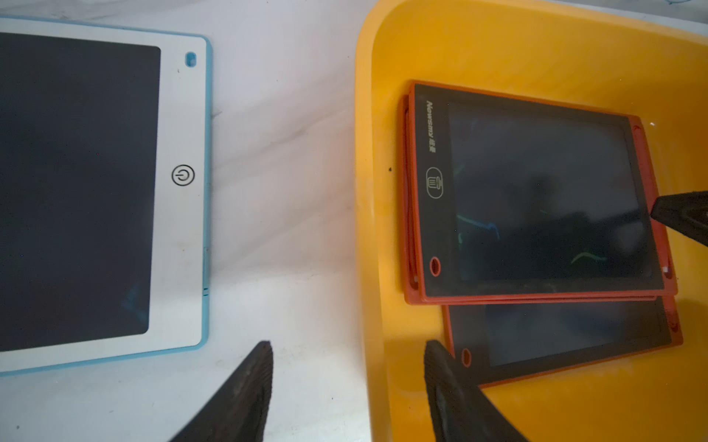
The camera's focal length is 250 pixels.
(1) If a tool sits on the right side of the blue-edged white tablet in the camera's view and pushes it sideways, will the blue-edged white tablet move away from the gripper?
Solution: yes
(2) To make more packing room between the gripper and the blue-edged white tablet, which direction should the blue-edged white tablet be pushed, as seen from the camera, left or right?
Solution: left
